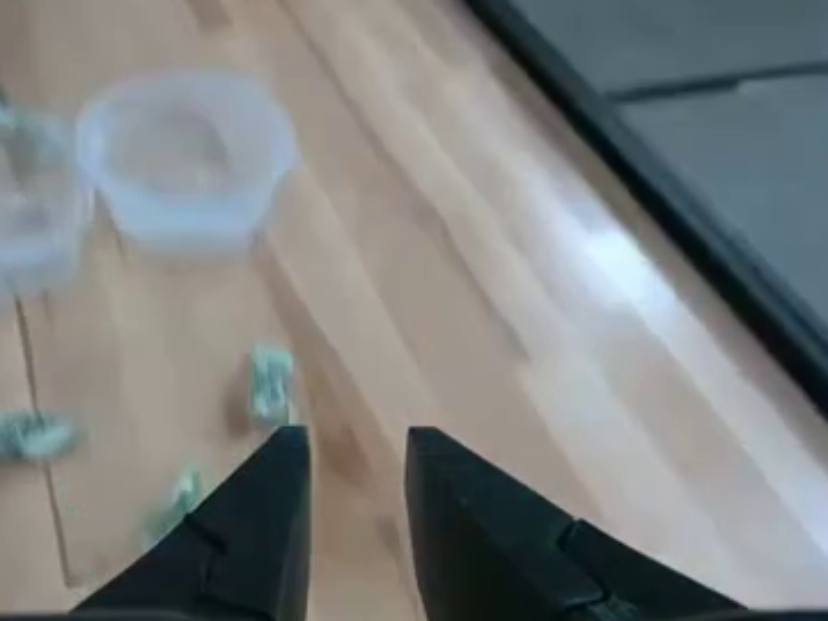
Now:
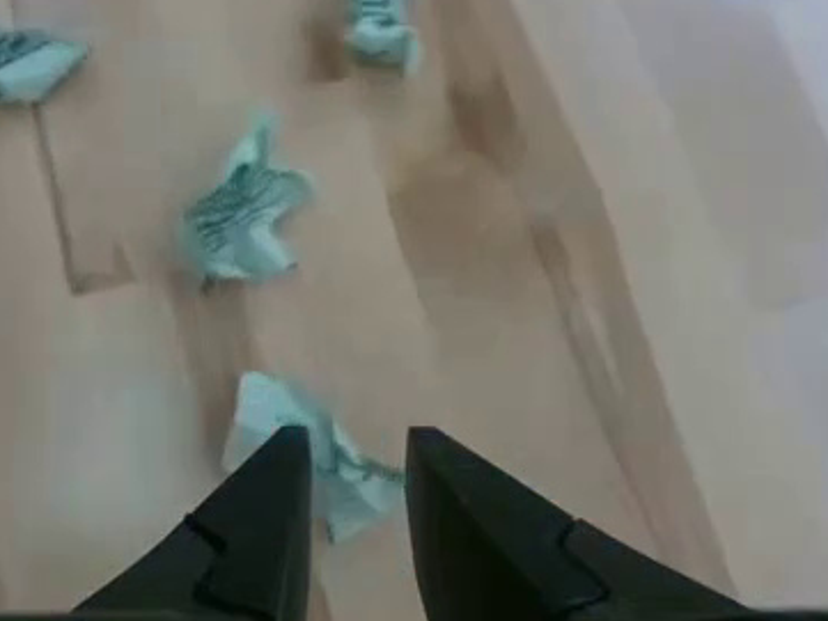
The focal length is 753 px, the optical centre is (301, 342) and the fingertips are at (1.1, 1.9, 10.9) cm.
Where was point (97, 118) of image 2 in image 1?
[88, 471]
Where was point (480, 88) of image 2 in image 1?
[338, 436]
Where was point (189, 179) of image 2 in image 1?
[148, 507]
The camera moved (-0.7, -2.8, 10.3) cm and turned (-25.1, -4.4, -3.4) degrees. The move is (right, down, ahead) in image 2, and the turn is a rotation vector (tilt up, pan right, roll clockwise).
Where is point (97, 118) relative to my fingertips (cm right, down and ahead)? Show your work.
Match in image 1: (88, 471)
Lens distortion: small
Corrected for the turn = (88, 471) rotated by (25.1, 4.4, 3.4) degrees = (148, 124)
Parallax in x = 148 - 97 = 51 px
Pixels from centre = 148 - 301 = -153 px
Depth = (focal length · move right - pixels from centre · move ahead) / parallax = (753 · (-0.7) - (-153) · 10.3) / 51 = (-527.1 - (-1575.9)) / 51 = 1048.8 / 51 = 20.6 cm
Right of the camera = (x - centre x) · depth / focal length = (97 - 301) · 20.6 / 753 = -5.6 cm
Down from the camera = (y - centre y) · depth / focal length = (118 - 342) · 20.6 / 753 = -6.1 cm
Offset = (right, down, depth) - fingertips = (-5.6, -6.1, 20.6) - (1.1, 1.9, 10.9) = (-6.7, -8.0, 9.7) cm
Between the fingers? no
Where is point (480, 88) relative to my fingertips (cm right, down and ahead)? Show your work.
Match in image 1: (338, 436)
Lens distortion: small
Corrected for the turn = (338, 436) rotated by (25.1, 4.4, 3.4) degrees = (404, 101)
Parallax in x = 404 - 480 = -76 px
Pixels from centre = 404 - 301 = 103 px
Depth = (focal length · move right - pixels from centre · move ahead) / parallax = (753 · (-0.7) - 103 · 10.3) / (-76) = (-527.1 - 1060.9) / (-76) = -1588 / (-76) = 20.9 cm
Right of the camera = (x - centre x) · depth / focal length = (480 - 301) · 20.9 / 753 = 5.0 cm
Down from the camera = (y - centre y) · depth / focal length = (88 - 342) · 20.9 / 753 = -7.0 cm
Offset = (right, down, depth) - fingertips = (5.0, -7.0, 20.9) - (1.1, 1.9, 10.9) = (3.9, -8.9, 10.0) cm
Between the fingers? no
